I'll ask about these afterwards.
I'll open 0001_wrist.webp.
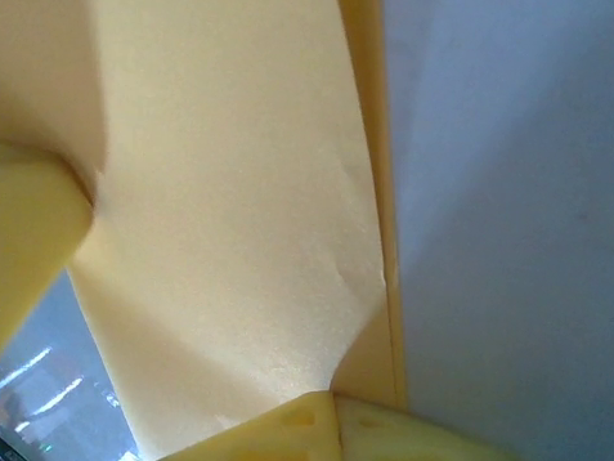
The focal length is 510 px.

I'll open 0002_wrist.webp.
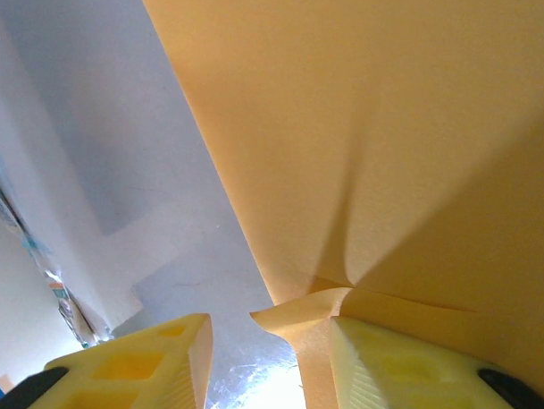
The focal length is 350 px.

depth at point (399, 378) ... 6.3 centimetres
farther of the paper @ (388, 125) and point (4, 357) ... point (4, 357)
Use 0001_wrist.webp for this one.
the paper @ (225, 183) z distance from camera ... 8.2 centimetres
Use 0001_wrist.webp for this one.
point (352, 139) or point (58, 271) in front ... point (352, 139)
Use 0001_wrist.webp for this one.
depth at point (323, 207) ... 7.2 centimetres
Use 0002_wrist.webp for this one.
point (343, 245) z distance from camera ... 7.7 centimetres
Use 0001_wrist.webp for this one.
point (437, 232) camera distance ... 6.2 centimetres
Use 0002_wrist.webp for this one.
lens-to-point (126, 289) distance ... 22.6 centimetres
